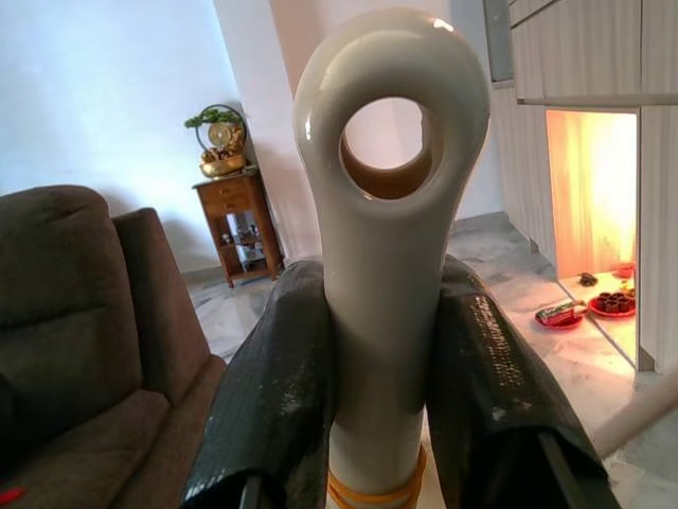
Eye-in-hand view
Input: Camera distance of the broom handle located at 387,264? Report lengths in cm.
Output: 6.5 cm
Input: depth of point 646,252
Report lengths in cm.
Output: 124.8 cm
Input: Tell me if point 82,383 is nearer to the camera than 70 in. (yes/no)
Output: yes
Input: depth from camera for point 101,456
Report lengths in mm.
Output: 739 mm
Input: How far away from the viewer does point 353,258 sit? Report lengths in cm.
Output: 6.6 cm
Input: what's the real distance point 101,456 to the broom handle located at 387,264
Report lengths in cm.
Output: 87.1 cm
